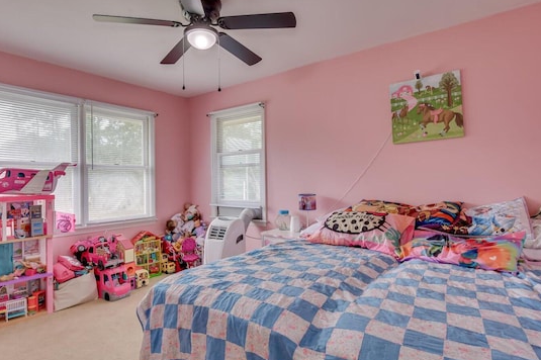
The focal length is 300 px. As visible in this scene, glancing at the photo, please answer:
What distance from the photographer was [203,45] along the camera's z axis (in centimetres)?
206

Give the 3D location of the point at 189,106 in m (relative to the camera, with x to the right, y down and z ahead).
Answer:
(-1.28, -1.17, 4.68)

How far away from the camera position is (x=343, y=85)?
319 cm

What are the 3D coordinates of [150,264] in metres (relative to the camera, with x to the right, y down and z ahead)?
(-1.58, 1.10, 3.96)

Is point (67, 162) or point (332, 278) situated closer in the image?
point (332, 278)

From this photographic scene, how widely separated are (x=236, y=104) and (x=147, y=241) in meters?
2.18

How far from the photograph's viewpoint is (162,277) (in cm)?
397

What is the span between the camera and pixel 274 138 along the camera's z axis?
3741 millimetres

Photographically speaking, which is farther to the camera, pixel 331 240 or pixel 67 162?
pixel 67 162

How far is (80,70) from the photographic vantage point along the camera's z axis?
11.3ft

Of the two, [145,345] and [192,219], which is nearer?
[145,345]

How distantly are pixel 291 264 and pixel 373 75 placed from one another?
216 cm

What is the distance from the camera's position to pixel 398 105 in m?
2.83

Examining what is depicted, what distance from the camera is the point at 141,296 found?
10.8 feet

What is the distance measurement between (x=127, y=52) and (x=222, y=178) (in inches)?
78.8

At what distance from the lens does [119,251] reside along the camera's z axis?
3.50m

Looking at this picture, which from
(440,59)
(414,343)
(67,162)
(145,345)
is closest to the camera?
(414,343)

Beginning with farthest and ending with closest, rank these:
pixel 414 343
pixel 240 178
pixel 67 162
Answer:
pixel 240 178 → pixel 67 162 → pixel 414 343

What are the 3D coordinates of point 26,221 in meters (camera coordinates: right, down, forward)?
(-2.35, 0.40, 2.89)

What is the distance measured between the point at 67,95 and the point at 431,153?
153 inches

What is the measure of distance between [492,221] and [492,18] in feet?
5.47

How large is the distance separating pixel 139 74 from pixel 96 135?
2.97 feet

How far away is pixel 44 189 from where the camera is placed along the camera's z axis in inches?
113
